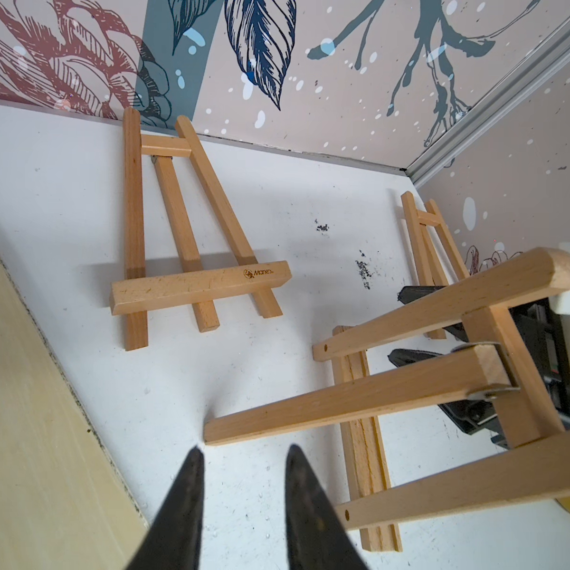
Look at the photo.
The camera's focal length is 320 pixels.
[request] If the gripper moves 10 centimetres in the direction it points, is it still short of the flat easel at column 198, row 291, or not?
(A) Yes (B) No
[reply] (A) Yes
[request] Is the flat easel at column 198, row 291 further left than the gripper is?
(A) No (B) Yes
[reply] (B) Yes
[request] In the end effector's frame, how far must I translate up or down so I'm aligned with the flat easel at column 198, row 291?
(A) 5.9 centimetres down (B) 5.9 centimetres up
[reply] (A) 5.9 centimetres down
